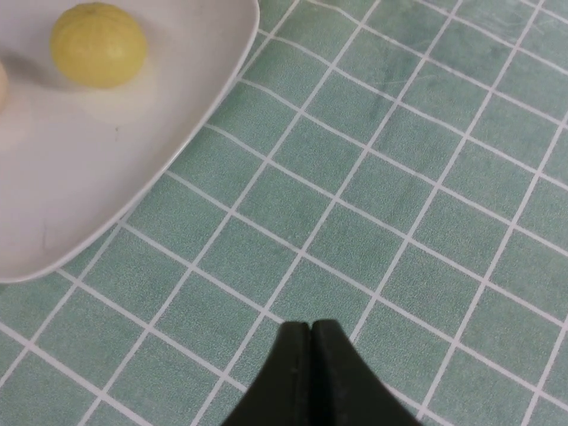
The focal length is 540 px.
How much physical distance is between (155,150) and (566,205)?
9.89 inches

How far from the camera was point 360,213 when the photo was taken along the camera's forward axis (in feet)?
1.056

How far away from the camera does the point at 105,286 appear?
30.3 centimetres

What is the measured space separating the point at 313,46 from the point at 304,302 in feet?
0.580

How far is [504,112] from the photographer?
1.151 ft

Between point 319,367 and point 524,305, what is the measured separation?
247 mm

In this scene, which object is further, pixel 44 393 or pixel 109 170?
pixel 109 170

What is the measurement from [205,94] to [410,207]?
0.145 meters

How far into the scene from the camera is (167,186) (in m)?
0.326

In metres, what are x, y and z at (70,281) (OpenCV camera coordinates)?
(-0.121, 0.039, 0.304)

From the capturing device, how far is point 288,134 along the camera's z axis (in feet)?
1.121

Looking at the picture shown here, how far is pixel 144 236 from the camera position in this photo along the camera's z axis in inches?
12.37

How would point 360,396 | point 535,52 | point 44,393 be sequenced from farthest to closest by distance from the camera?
point 535,52 > point 44,393 > point 360,396

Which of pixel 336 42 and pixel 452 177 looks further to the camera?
pixel 336 42

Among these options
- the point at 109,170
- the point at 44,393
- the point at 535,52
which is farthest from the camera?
the point at 535,52

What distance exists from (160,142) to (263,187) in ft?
0.226

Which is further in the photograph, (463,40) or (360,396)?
(463,40)

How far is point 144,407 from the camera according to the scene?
278 millimetres

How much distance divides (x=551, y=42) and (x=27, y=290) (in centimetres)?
37.1

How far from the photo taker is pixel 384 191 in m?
0.328

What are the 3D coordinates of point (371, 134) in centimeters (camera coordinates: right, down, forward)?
(5.6, -5.0, 34.3)

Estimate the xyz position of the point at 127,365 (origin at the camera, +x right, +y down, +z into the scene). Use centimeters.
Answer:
(-8.3, 8.1, 28.6)

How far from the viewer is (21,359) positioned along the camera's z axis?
0.287 m
